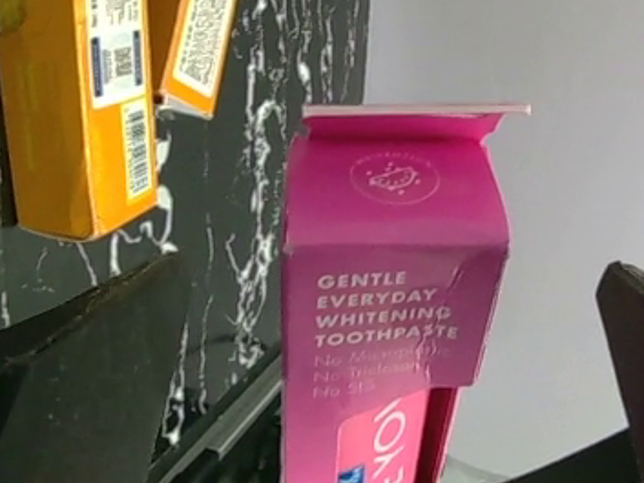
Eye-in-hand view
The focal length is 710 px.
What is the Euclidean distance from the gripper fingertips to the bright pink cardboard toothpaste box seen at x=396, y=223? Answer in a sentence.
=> I estimate 4.1 cm.
